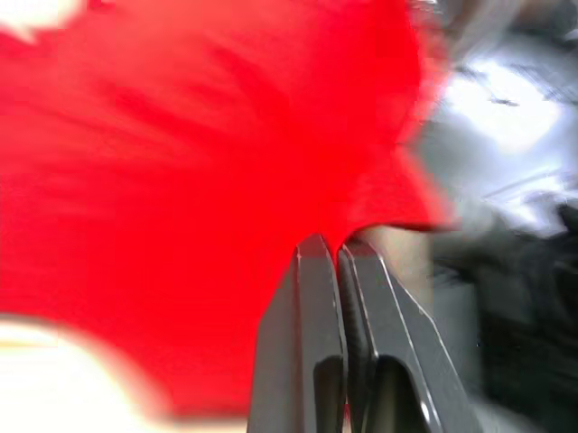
In the comparison between the spot at pixel 347,279 and the spot at pixel 160,124, the closer to the camera is the spot at pixel 347,279.
The distance from the camera to the spot at pixel 81,363 is 140 millimetres.
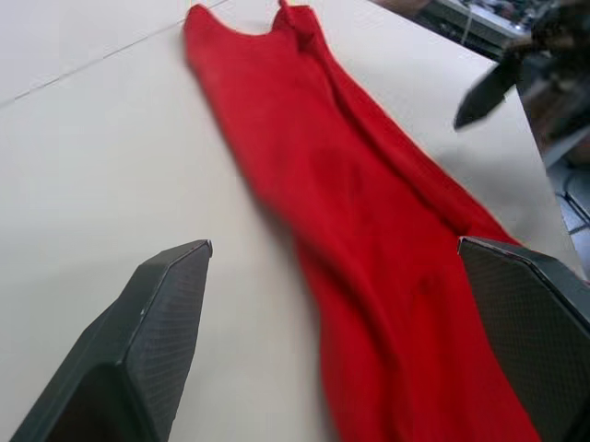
In the comparison between the spot at pixel 331,291 and the spot at pixel 495,269, the closer to the camera is the spot at pixel 495,269.
The distance from the camera to the spot at pixel 407,248 is 223 millimetres.
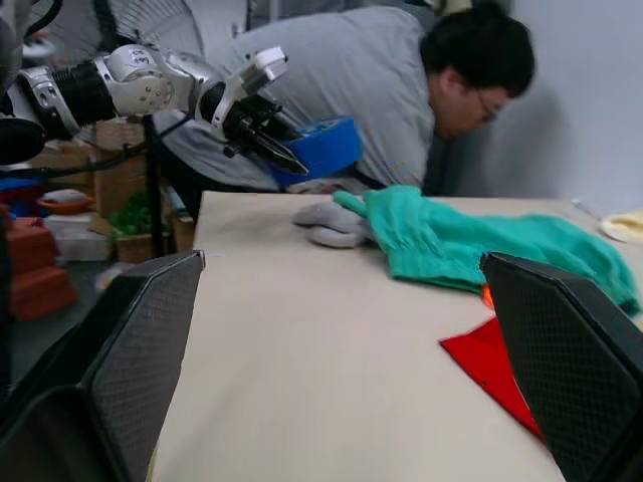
In the comparison between the spot at pixel 586,349 and the spot at pixel 596,258, the closer to the camera is the spot at pixel 586,349.
The distance from the camera to the spot at pixel 487,81 is 785 millimetres.
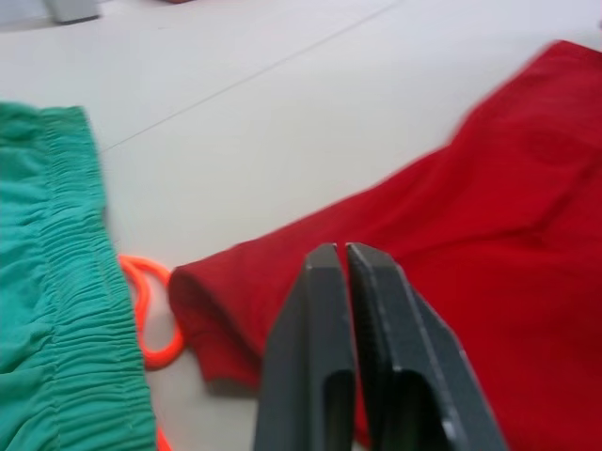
In the comparison between the spot at pixel 494,189 and the spot at pixel 67,412, the closer to the camera is the spot at pixel 67,412.
The distance from the camera to the spot at pixel 39,205 is 175 millimetres.
